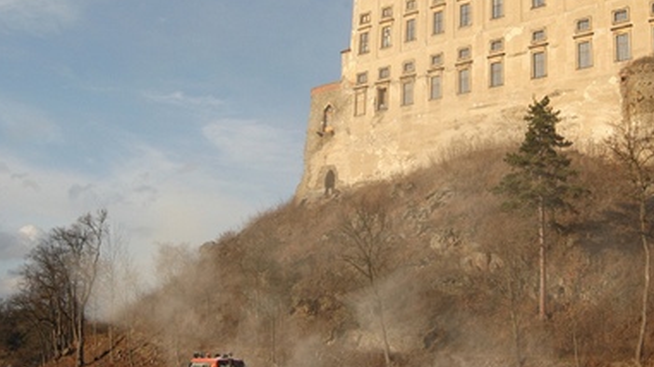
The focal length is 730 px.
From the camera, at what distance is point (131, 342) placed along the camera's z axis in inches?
1984

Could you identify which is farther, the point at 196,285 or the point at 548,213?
the point at 196,285

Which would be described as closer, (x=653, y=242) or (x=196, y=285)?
(x=653, y=242)

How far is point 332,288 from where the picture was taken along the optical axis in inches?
1592

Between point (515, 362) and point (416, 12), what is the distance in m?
32.8

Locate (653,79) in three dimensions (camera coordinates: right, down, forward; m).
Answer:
(19.73, -6.27, 43.02)

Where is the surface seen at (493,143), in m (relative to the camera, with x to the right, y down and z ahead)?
(11.32, -2.74, 48.91)

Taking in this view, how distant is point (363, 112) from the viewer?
187ft

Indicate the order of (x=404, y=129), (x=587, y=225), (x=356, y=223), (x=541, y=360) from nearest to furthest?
(x=541, y=360) → (x=587, y=225) → (x=356, y=223) → (x=404, y=129)

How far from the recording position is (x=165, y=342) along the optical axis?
153ft

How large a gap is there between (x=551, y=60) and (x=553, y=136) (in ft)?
47.0

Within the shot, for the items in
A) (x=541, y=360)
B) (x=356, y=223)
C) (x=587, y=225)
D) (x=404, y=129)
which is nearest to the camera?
(x=541, y=360)

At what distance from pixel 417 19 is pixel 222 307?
26.6 m

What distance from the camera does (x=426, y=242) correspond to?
4101cm

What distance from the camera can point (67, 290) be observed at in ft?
191

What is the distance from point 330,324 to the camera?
38249 millimetres

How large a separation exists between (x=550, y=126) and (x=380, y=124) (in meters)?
21.3

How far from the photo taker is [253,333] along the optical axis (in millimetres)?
41377

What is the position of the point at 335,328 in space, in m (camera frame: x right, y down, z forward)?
(0.47, 7.46, 37.77)

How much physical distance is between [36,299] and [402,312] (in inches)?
1683

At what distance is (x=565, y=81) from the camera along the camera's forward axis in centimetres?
4717

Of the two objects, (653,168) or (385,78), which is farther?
(385,78)

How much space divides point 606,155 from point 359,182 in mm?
18948
